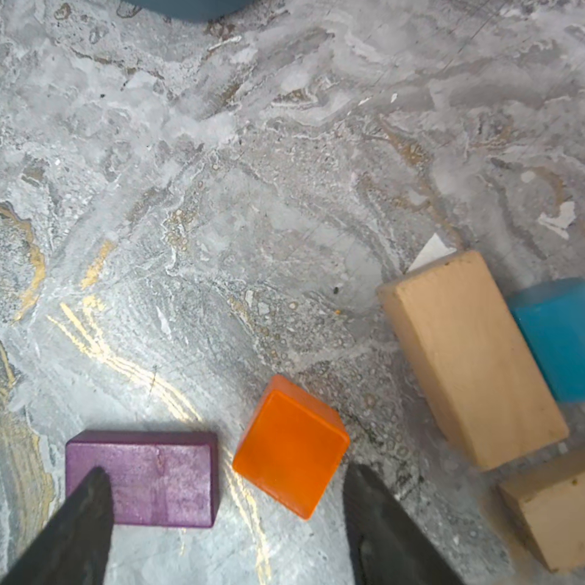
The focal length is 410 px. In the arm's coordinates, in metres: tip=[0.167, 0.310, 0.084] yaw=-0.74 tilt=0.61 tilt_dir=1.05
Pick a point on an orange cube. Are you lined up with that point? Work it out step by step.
Orange cube: pixel (288, 443)
Going straight down, the gripper lands at: (253, 436)
Offset right in the picture: about 0.011 m
Offset up in the picture: about -0.002 m
Picture right, in the arm's axes = (cos(yaw), sin(yaw)) = (cos(-0.74), sin(-0.74)) = (0.738, -0.674)
Picture up, in the arm's axes = (-sin(yaw), cos(yaw)) = (0.674, 0.738)
Move = offset right * picture right + offset up * picture up = 0.011 * (0.738, -0.674) + (-0.002) * (0.674, 0.738) = (0.007, -0.009) m
Goal = tip + move = (0.167, 0.310) + (0.007, -0.009) = (0.174, 0.301) m
Length of the move = sqrt(0.007^2 + (-0.009)^2) = 0.011 m
Lined up (within 0.02 m)? 0.011 < 0.02, so yes
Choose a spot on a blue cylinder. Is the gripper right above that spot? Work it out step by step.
Blue cylinder: pixel (571, 340)
Going straight down, the gripper lands at: (253, 436)
Offset right in the picture: about 0.100 m
Offset up in the picture: about 0.032 m
Picture right, in the arm's axes = (cos(yaw), sin(yaw)) = (cos(-0.74), sin(-0.74)) = (0.738, -0.674)
Picture up, in the arm's axes = (-sin(yaw), cos(yaw)) = (0.674, 0.738)
Move = offset right * picture right + offset up * picture up = 0.100 * (0.738, -0.674) + 0.032 * (0.674, 0.738) = (0.095, -0.044) m
Goal = tip + move = (0.167, 0.310) + (0.095, -0.044) = (0.262, 0.266) m
Length of the move = sqrt(0.095^2 + (-0.044)^2) = 0.105 m
Lined up (within 0.02 m)? 0.105 >= 0.02, so no
